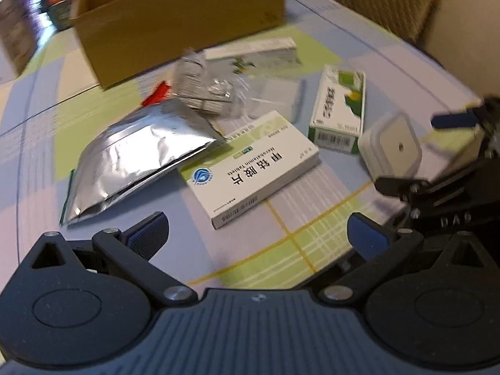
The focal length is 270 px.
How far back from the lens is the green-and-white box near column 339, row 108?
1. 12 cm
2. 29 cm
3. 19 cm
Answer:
2
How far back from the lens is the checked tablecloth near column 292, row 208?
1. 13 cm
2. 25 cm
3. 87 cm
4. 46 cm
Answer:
2
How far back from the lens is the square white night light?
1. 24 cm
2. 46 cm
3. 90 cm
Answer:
1
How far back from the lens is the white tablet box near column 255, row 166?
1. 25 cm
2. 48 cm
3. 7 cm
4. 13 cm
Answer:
1
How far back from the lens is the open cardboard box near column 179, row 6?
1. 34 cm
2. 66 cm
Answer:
1
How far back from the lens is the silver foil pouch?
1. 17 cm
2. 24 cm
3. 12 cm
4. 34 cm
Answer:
2
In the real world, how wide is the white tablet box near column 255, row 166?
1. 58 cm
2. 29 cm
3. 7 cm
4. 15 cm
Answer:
3
